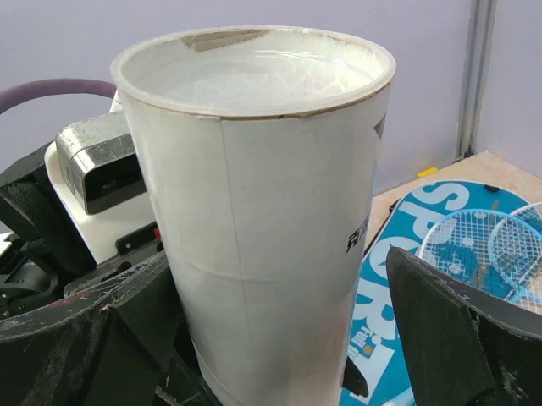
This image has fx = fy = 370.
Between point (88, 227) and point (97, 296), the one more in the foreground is point (97, 296).
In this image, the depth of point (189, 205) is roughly 8.3 cm.
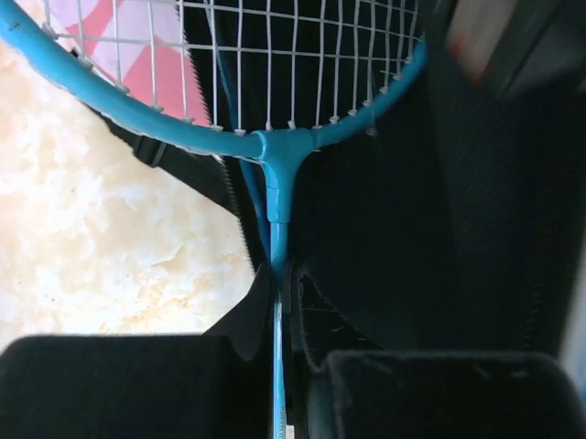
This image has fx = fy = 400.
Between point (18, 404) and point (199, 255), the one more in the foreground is point (18, 404).
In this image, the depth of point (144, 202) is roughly 27.2 cm.
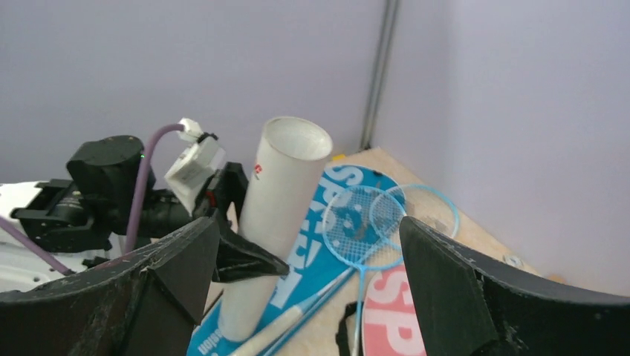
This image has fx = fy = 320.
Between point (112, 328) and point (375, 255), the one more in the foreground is point (112, 328).
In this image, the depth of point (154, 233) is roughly 35.3 cm.
